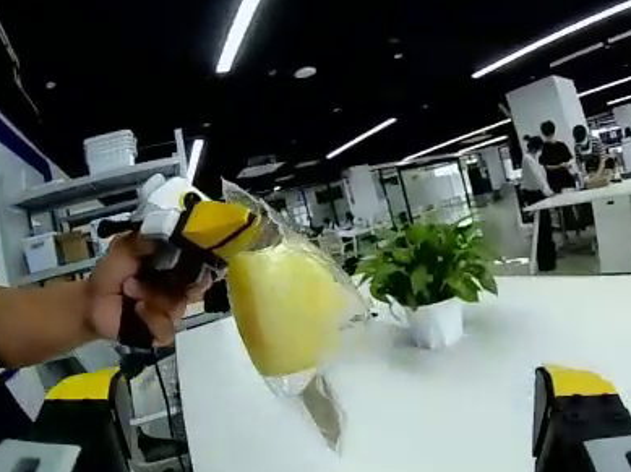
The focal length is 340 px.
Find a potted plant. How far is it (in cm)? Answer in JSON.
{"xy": [429, 266], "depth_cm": 76.9}
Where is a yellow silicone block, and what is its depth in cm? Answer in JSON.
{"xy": [287, 302], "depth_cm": 16.3}
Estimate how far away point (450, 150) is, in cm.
560.1
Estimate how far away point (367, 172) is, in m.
5.80
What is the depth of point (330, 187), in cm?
588.0
